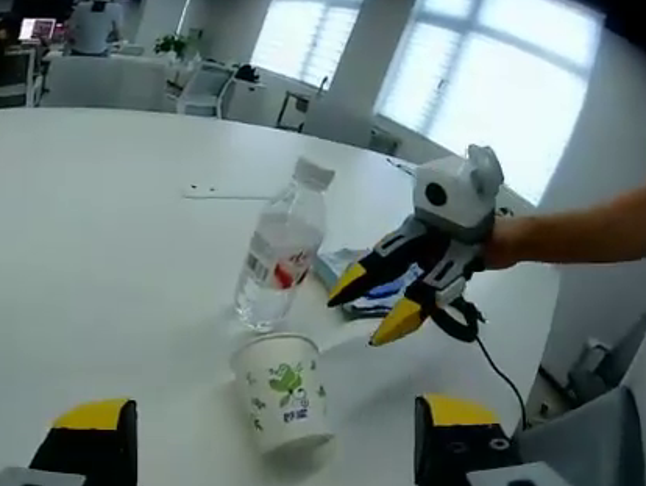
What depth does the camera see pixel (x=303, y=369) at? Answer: It's about 8.9 inches away.
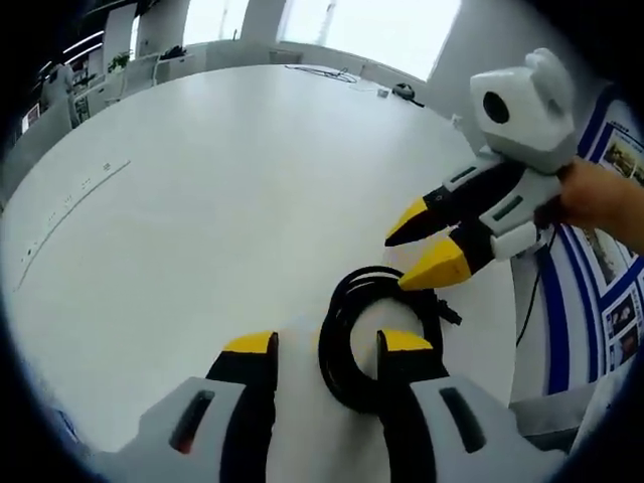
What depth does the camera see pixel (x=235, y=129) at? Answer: It's about 11.0 inches away.
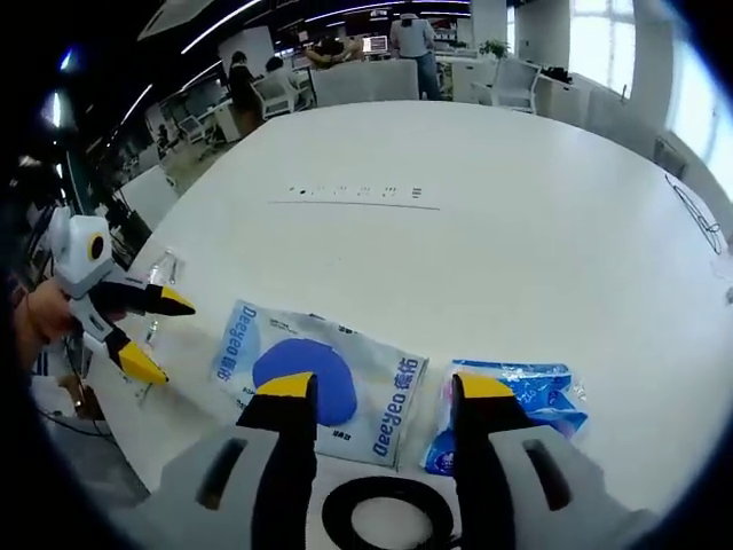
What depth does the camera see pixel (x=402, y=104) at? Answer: It's about 26.5 inches away.
